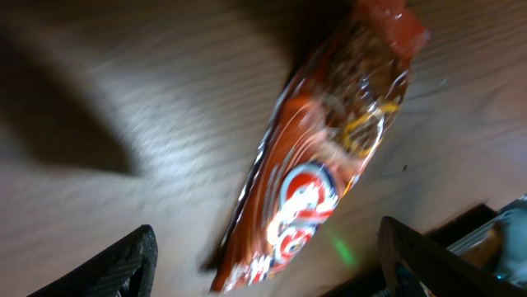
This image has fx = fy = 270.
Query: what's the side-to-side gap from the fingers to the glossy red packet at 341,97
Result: 1.2 inches right
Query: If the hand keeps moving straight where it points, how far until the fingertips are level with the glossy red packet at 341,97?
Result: roughly 1.2 inches
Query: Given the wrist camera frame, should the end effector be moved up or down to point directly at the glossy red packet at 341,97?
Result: up
